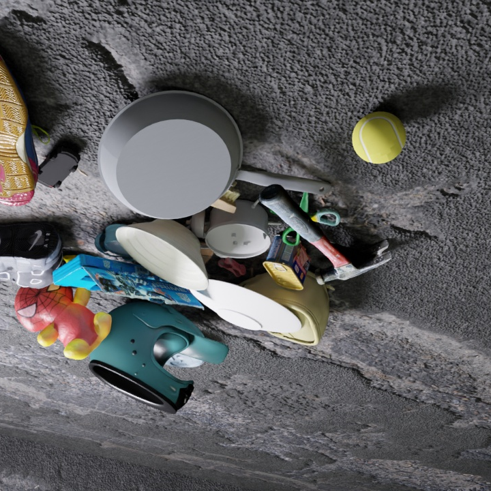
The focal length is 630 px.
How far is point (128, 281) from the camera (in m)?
1.120
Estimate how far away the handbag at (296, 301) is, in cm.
124.5
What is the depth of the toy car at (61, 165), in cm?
94.7
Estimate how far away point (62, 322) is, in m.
1.231
